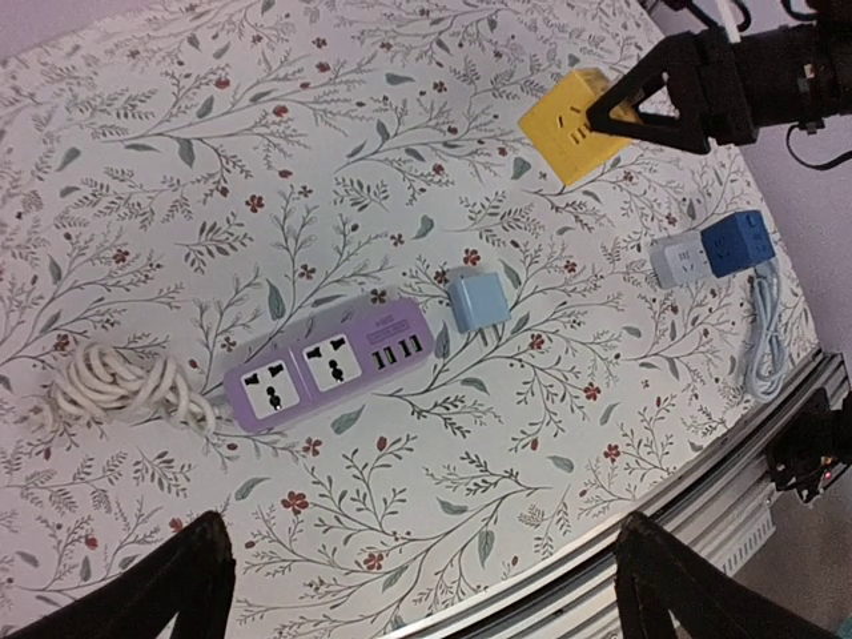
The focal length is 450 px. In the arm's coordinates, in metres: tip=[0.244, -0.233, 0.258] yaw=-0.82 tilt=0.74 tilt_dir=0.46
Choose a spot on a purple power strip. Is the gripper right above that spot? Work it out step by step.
Purple power strip: pixel (270, 392)
Where the gripper would land: (338, 466)
Error right in the picture ≈ -0.051 m
Error up in the picture ≈ 0.053 m
Picture right, in the arm's axes = (cos(yaw), sin(yaw)) = (cos(-0.82), sin(-0.82)) = (0.682, -0.731)
Picture up, in the arm's axes = (-sin(yaw), cos(yaw)) = (0.731, 0.682)
Move = error right × picture right + error up × picture up = -0.051 × (0.682, -0.731) + 0.053 × (0.731, 0.682) = (0.004, 0.073) m
Goal = tip + move = (0.244, -0.233) + (0.004, 0.073) = (0.248, -0.160) m
Distance to move = √(0.004² + 0.073²) = 0.073 m
Lined up (within 0.02 m)? 0.073 ≥ 0.02, so no
